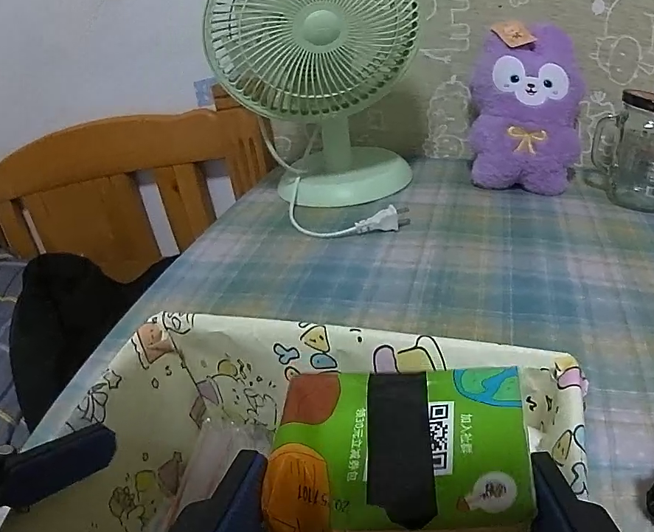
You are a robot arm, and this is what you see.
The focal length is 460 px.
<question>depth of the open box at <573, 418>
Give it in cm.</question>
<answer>12.8 cm from the camera.</answer>
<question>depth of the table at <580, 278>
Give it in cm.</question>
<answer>35.3 cm from the camera.</answer>
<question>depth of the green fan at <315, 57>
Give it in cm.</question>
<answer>40.6 cm from the camera.</answer>
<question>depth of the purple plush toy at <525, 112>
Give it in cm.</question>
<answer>47.1 cm from the camera.</answer>
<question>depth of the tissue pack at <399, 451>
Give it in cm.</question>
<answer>10.8 cm from the camera.</answer>
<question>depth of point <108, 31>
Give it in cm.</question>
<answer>66.9 cm from the camera.</answer>
